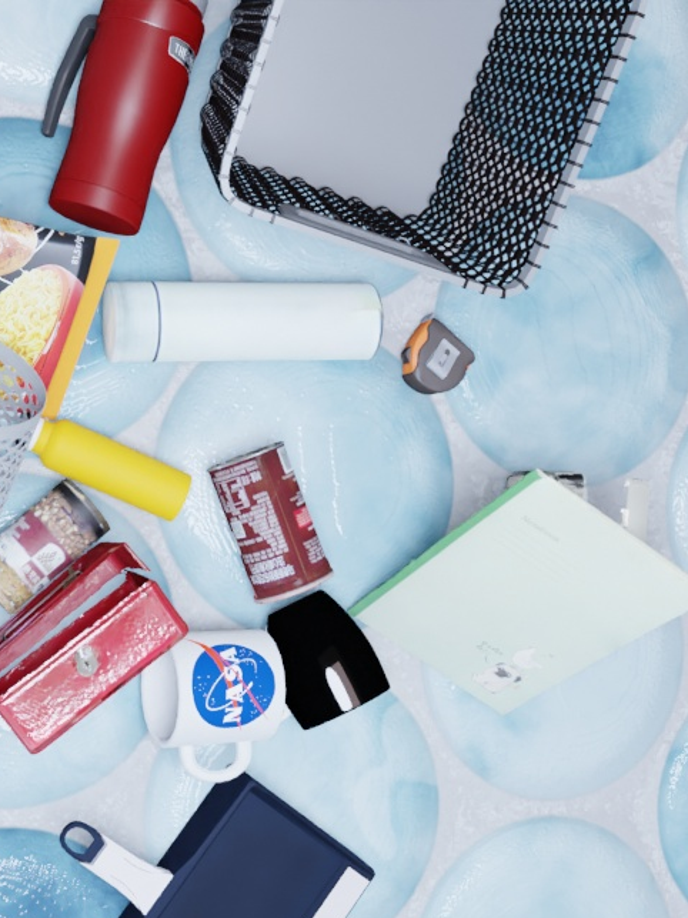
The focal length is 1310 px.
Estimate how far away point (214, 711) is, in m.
1.01
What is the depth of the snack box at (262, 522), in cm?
109.4
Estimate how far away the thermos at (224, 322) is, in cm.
108.9
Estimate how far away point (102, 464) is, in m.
1.04
